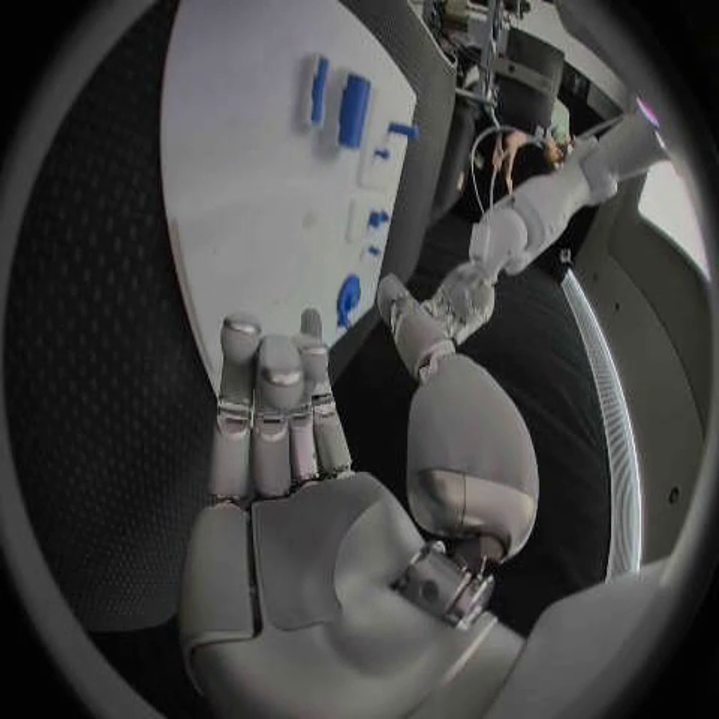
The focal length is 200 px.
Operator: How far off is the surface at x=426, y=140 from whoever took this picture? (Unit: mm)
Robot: 344 millimeters
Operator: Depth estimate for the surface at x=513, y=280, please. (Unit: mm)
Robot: 1485 millimeters
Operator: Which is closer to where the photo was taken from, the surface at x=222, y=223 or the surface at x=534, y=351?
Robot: the surface at x=222, y=223
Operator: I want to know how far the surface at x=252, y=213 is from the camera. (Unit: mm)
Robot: 131 millimeters
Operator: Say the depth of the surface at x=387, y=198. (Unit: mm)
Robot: 310 millimeters
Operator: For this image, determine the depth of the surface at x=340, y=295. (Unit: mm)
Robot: 312 millimeters
